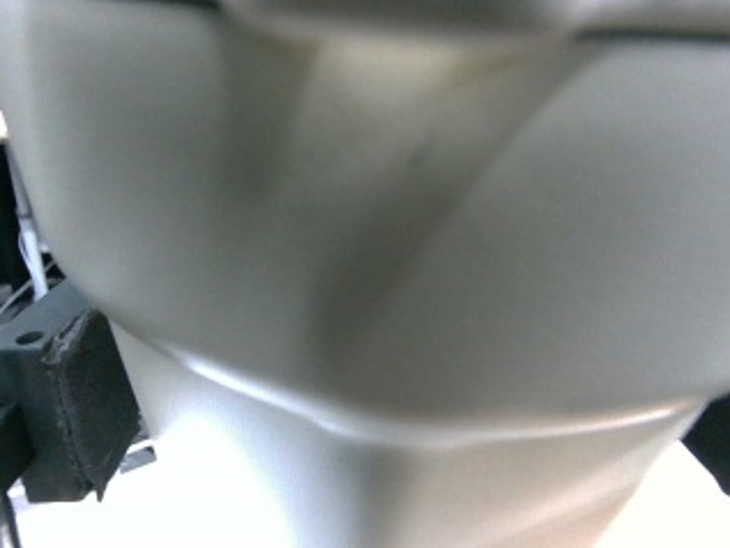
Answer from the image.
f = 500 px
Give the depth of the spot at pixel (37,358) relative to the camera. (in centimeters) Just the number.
6.5
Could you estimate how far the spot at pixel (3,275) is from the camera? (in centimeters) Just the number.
177.7
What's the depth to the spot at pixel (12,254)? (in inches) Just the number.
69.5
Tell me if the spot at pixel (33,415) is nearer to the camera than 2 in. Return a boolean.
false
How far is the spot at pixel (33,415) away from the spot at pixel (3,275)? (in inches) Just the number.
83.8
